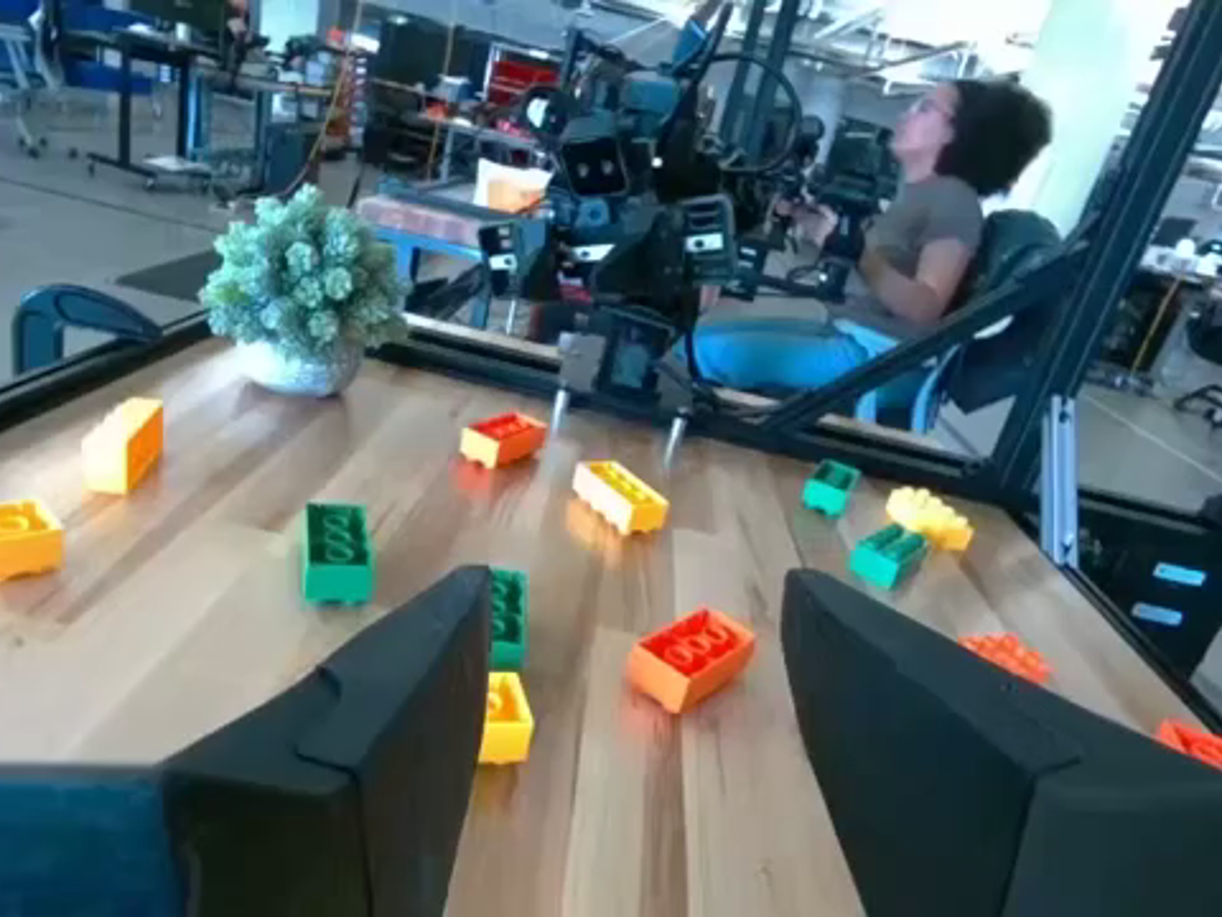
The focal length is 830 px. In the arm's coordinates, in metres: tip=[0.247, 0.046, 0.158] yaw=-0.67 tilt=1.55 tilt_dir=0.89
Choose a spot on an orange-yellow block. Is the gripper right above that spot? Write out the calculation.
Orange-yellow block: at (14, 533)
Going straight down, the gripper lands: below the picture
Error right in the picture ≈ -0.236 m
Error up in the picture ≈ 0.234 m
Picture right, in the arm's axes = (cos(yaw), sin(yaw)) = (cos(-0.67), sin(-0.67)) = (0.784, -0.621)
Picture up, in the arm's axes = (-sin(yaw), cos(yaw)) = (0.621, 0.784)
Move = error right × picture right + error up × picture up = -0.236 × (0.784, -0.621) + 0.234 × (0.621, 0.784) = (-0.040, 0.330) m
New position = tip + move = (0.247, 0.046) + (-0.040, 0.330) = (0.207, 0.376) m
Distance to move = √((-0.040)² + 0.330²) = 0.332 m
Lined up (within 0.02 m)? 0.332 ≥ 0.02, so no
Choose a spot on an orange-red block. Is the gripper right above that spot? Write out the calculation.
Orange-red block: at (686, 661)
Going straight down, the gripper lands: below the picture
Error right in the picture ≈ 0.075 m
Error up in the picture ≈ 0.233 m
Picture right, in the arm's axes = (cos(yaw), sin(yaw)) = (cos(-0.67), sin(-0.67)) = (0.784, -0.621)
Picture up, in the arm's axes = (-sin(yaw), cos(yaw)) = (0.621, 0.784)
Move = error right × picture right + error up × picture up = 0.075 × (0.784, -0.621) + 0.233 × (0.621, 0.784) = (0.203, 0.136) m
New position = tip + move = (0.247, 0.046) + (0.203, 0.136) = (0.450, 0.182) m
Distance to move = √(0.203² + 0.136²) = 0.244 m
Lined up (within 0.02 m)? 0.244 ≥ 0.02, so no
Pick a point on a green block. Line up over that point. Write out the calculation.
Green block: at (334, 520)
Going straight down, the gripper lands: below the picture
Error right in the picture ≈ -0.109 m
Error up in the picture ≈ 0.298 m
Picture right, in the arm's axes = (cos(yaw), sin(yaw)) = (cos(-0.67), sin(-0.67)) = (0.784, -0.621)
Picture up, in the arm's axes = (-sin(yaw), cos(yaw)) = (0.621, 0.784)
Move = error right × picture right + error up × picture up = -0.109 × (0.784, -0.621) + 0.298 × (0.621, 0.784) = (0.100, 0.301) m
New position = tip + move = (0.247, 0.046) + (0.100, 0.301) = (0.347, 0.347) m
Distance to move = √(0.100² + 0.301²) = 0.317 m
Lined up already (within 0.02 m)? 0.317 ≥ 0.02, so no
